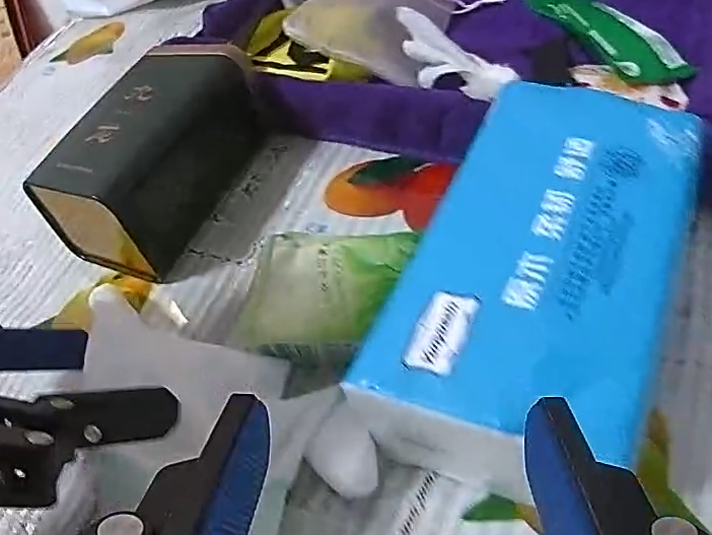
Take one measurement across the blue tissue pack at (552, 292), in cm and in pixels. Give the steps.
Real span ≈ 8.3 cm
Opposite edges: (415, 254), (664, 324)
Span in pixels = √((664 - 415)² + (324 - 254)²) = 259 px
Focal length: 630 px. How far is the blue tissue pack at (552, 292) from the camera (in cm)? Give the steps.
Depth = focal length × real span / span in pixels = 630 × 8.3 / 259 = 20.2 cm
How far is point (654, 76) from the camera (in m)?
0.316
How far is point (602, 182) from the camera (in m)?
0.208
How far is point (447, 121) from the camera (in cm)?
29.9
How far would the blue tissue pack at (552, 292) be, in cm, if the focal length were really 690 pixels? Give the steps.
Depth = focal length × real span / span in pixels = 690 × 8.3 / 259 = 22.1 cm
